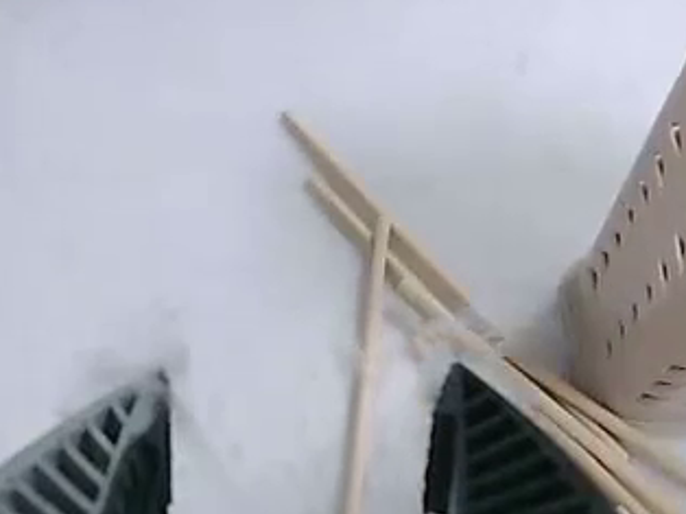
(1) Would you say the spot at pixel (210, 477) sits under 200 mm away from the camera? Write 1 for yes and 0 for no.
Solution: 0
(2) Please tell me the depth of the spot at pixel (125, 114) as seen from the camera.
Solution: 385 mm
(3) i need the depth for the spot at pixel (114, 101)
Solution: 387 mm
